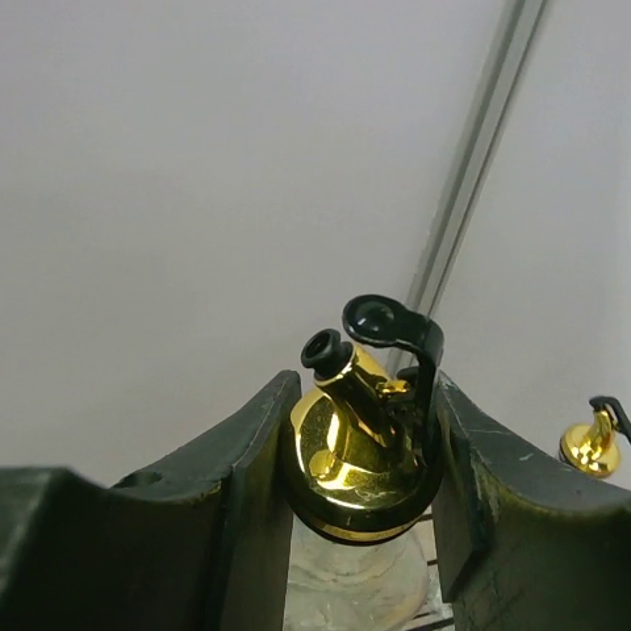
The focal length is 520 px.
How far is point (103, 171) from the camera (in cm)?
28.6
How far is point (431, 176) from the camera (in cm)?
53.2
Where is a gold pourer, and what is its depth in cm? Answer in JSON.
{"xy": [360, 439], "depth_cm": 11.1}
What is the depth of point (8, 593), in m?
0.032
